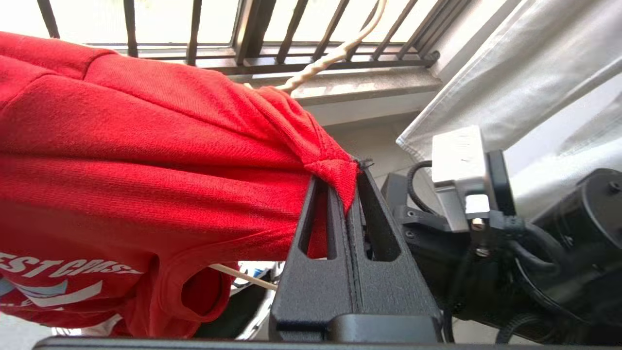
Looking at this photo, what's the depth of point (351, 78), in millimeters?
Roughly 1123 mm.
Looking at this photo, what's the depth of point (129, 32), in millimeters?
Roughly 665 mm.
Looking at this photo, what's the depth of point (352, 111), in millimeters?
Roughly 1207 mm.
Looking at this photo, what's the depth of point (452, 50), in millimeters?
Roughly 1252 mm.
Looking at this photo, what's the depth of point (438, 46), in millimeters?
Roughly 1300 mm.
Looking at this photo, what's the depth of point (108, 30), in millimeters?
Roughly 718 mm.
